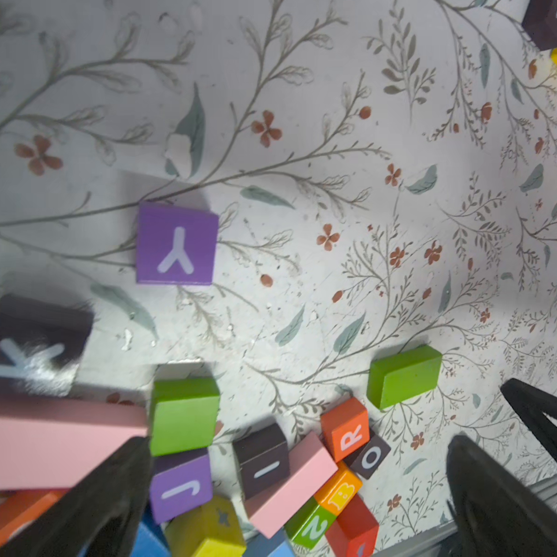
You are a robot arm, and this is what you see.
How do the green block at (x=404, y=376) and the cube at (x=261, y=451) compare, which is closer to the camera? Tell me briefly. The cube is in front.
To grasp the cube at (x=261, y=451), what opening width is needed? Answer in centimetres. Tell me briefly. Best guess: 2.9 centimetres.
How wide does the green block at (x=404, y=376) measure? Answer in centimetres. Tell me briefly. 3.3 centimetres
